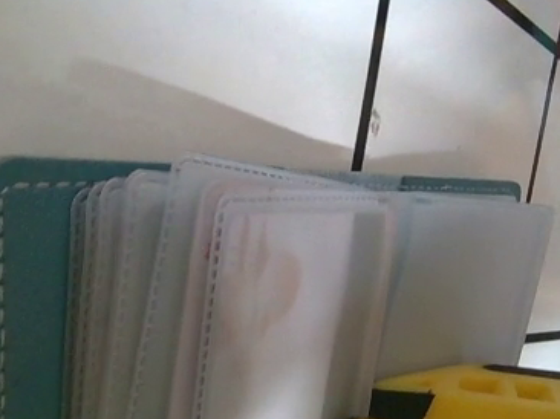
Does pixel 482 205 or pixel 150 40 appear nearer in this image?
pixel 150 40

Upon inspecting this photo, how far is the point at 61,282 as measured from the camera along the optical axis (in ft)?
0.27

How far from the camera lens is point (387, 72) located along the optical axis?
0.14 metres

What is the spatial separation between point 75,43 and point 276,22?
0.137 feet

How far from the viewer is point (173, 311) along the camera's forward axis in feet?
0.28

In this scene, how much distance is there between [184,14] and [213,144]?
2.2cm

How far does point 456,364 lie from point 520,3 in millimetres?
108

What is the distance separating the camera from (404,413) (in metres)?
0.14

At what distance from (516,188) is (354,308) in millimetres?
102

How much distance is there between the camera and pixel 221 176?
8.9 centimetres

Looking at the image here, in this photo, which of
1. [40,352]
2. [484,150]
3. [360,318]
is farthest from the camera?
[484,150]

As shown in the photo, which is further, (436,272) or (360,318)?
(436,272)

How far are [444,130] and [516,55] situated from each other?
46 mm

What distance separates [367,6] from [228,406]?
0.09m

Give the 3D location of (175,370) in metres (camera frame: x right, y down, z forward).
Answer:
(-0.015, 0.024, 0.086)

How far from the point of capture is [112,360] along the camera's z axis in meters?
0.08

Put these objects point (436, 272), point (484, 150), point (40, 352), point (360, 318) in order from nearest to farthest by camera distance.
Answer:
point (40, 352) < point (360, 318) < point (436, 272) < point (484, 150)

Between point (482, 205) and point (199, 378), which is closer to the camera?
point (199, 378)

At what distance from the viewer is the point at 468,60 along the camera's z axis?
17.1 cm

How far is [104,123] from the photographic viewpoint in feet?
0.30

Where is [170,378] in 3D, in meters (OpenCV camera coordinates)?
(-0.016, 0.025, 0.087)

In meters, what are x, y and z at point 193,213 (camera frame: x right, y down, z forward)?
(-0.012, 0.001, 0.085)

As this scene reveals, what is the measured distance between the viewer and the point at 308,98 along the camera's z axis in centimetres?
12.5
